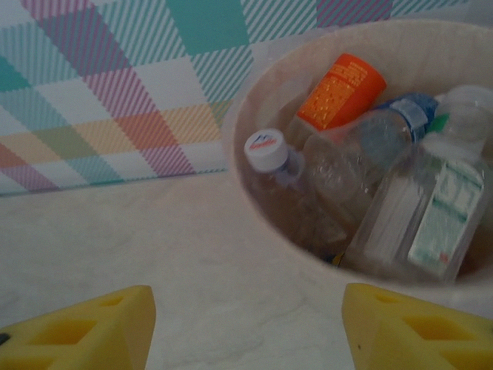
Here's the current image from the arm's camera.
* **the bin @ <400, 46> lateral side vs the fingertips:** right
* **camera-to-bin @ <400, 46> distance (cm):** 30.6
